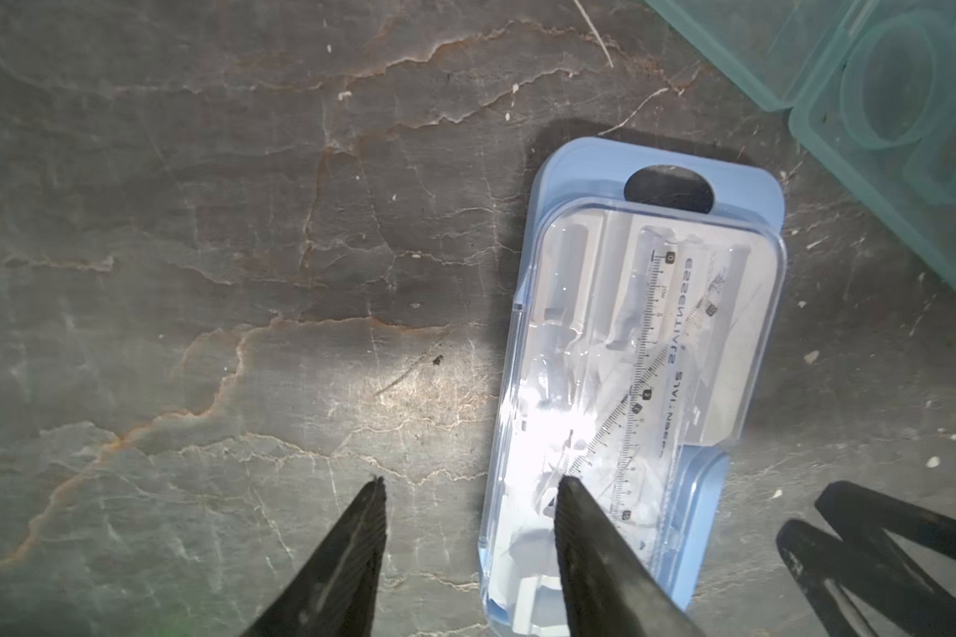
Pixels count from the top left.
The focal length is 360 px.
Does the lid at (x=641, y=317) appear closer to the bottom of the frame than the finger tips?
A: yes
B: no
B
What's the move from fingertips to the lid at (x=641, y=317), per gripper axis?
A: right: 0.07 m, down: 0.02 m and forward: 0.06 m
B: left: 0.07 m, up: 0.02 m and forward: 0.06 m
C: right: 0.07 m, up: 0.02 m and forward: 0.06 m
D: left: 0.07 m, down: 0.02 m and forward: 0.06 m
C
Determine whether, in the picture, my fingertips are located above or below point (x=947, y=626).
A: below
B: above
B
